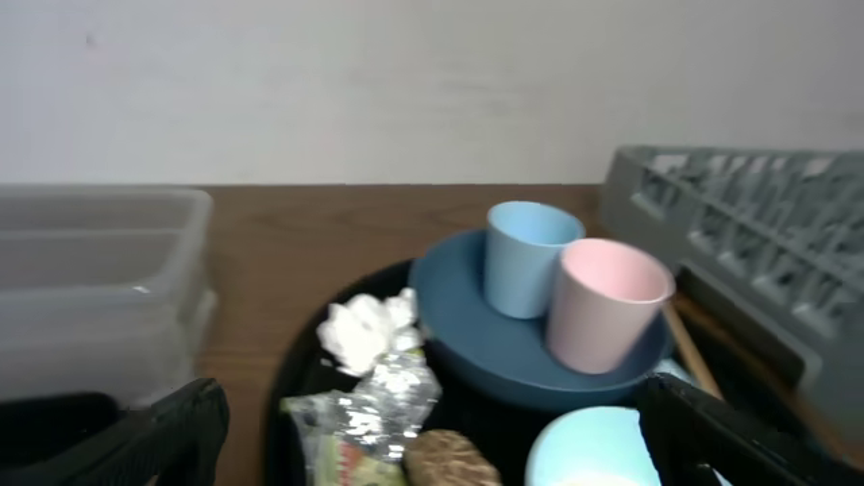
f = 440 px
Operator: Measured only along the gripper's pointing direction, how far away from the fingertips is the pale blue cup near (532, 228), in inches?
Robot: 11.1 in
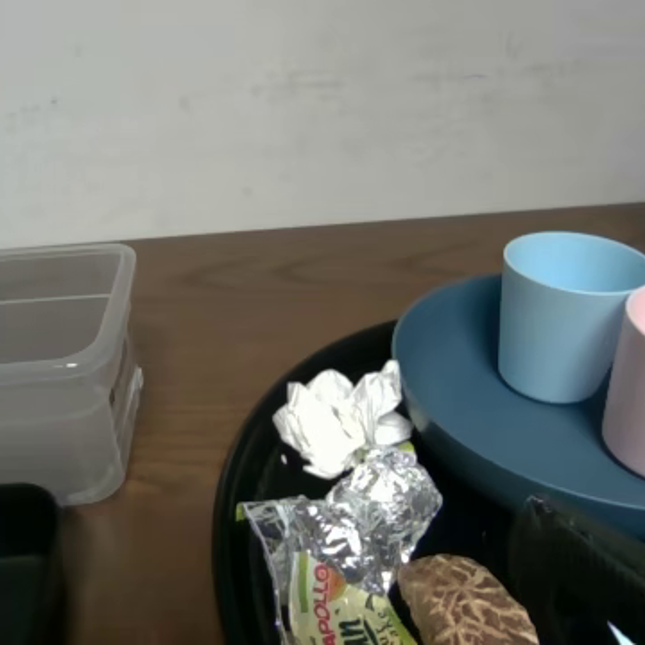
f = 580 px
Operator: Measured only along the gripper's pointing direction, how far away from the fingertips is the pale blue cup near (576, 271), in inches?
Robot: 9.9 in
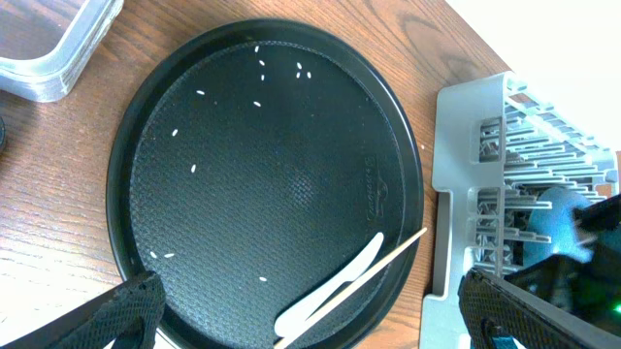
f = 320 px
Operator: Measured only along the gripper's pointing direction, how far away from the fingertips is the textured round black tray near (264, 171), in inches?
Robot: 8.6 in
